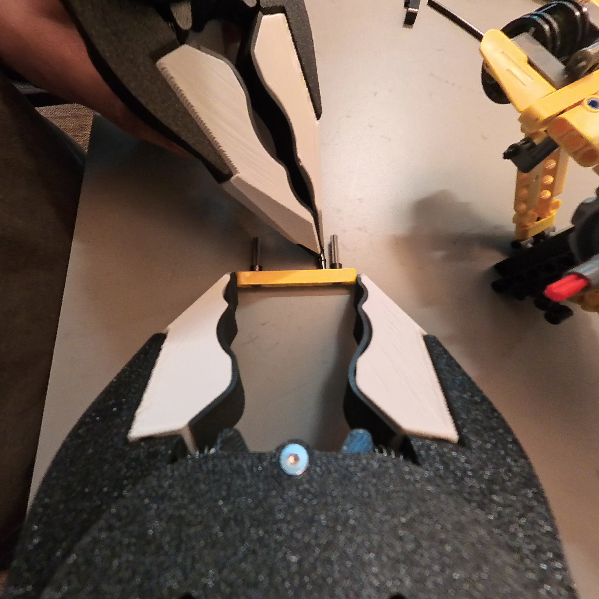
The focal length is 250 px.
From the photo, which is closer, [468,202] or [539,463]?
[539,463]

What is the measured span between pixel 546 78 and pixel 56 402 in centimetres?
27.6

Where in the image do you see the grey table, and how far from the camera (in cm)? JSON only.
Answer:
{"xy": [372, 97], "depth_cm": 18.6}

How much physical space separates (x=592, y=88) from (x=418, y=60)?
14.5 centimetres

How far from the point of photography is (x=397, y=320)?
9.8cm

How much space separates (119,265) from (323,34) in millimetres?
236

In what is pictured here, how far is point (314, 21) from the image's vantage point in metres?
0.20

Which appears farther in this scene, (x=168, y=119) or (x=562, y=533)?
(x=562, y=533)

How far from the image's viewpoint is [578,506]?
4.94 inches

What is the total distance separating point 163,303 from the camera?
0.15 metres

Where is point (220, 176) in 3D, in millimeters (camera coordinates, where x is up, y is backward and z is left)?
(53, -108, 34)

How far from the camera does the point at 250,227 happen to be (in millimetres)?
163

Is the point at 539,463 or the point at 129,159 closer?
the point at 539,463

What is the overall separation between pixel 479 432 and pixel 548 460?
12.2 cm

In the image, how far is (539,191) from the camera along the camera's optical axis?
133 mm

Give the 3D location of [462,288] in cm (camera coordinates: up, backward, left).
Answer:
(0.7, -15.3, -9.9)

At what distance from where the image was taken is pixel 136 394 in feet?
0.23

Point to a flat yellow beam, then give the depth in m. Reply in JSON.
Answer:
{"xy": [296, 277], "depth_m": 0.147}

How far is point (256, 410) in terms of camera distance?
0.14 m
